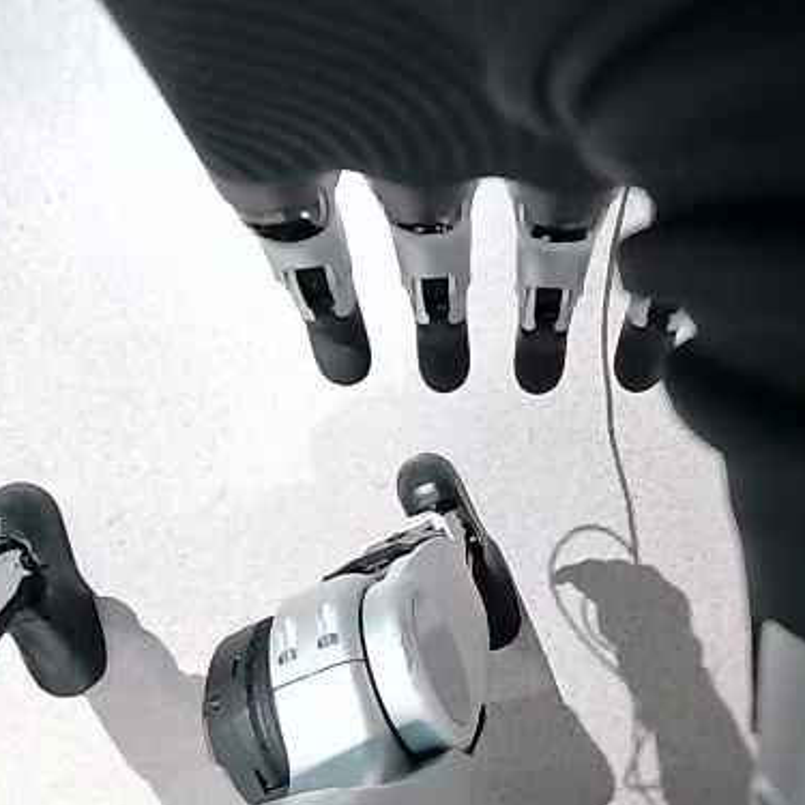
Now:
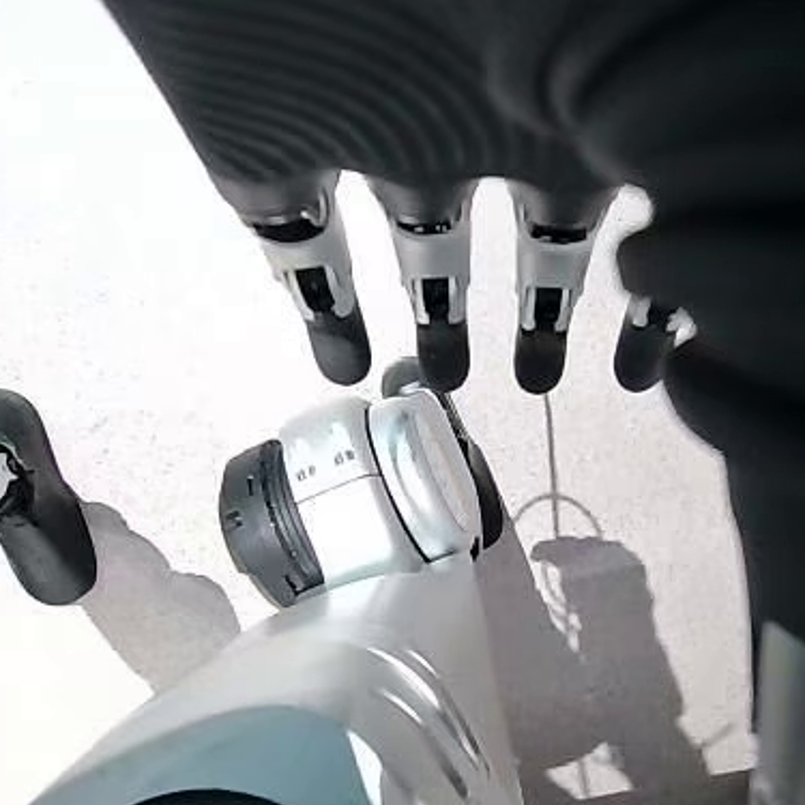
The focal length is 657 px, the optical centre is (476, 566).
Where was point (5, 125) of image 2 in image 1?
[38, 231]
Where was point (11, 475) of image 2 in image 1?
[24, 572]
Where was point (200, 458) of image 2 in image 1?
[214, 551]
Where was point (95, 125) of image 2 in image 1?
[125, 231]
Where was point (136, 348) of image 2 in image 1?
[155, 444]
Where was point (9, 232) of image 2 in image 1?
[38, 333]
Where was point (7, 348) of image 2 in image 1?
[31, 443]
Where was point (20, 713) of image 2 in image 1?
out of view
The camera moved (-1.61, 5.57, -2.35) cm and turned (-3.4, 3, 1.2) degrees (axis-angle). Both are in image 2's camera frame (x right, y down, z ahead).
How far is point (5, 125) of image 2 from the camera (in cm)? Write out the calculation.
In image 1: (38, 231)
Lens distortion: too large to triangulate
Estimated depth ~ 54.9 cm
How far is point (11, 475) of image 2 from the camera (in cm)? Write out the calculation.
In image 1: (24, 572)
Lens distortion: too large to triangulate
Estimated depth ~ 55.2 cm
